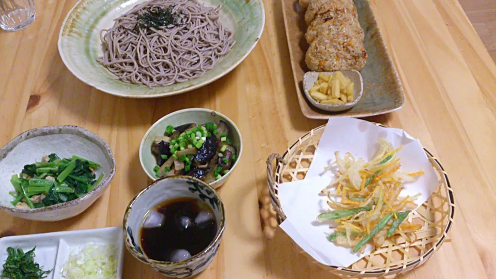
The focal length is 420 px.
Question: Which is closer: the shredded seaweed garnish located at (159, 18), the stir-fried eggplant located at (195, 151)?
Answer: stir-fried eggplant

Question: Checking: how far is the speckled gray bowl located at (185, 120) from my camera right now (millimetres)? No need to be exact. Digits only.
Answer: 498

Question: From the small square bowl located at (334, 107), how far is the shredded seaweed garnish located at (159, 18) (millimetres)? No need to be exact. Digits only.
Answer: 280

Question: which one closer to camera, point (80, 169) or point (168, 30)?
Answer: point (80, 169)

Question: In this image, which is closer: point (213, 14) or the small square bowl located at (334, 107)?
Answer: small square bowl located at (334, 107)

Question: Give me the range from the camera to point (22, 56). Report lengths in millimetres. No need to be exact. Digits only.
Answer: 615

